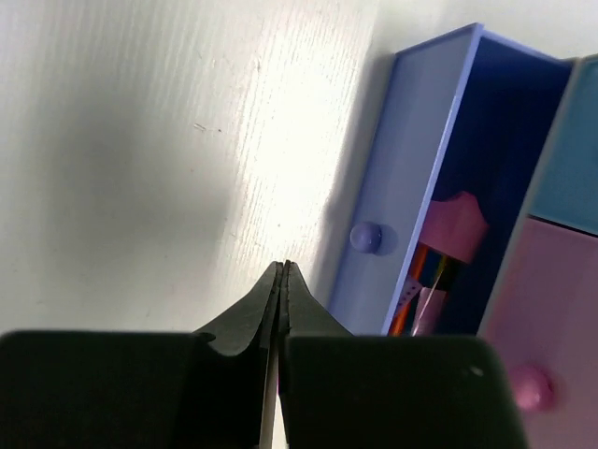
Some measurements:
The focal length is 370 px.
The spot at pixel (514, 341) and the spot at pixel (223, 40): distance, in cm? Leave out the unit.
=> 22.3
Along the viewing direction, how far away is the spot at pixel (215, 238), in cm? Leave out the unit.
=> 23.7
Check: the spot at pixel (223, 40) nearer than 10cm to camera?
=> No.
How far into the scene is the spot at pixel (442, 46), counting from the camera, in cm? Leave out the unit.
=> 17.9
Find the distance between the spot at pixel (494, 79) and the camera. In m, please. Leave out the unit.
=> 0.213
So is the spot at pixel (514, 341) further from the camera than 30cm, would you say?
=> No.
